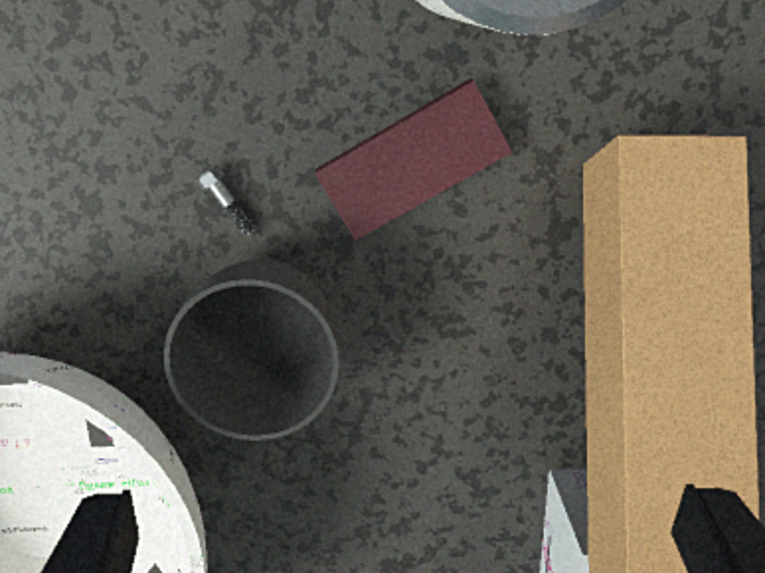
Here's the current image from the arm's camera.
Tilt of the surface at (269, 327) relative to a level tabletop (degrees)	0°
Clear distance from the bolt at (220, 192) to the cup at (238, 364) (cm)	1 cm
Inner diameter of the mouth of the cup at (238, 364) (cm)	6 cm
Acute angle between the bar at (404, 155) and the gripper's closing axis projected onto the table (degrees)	31°
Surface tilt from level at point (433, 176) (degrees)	0°
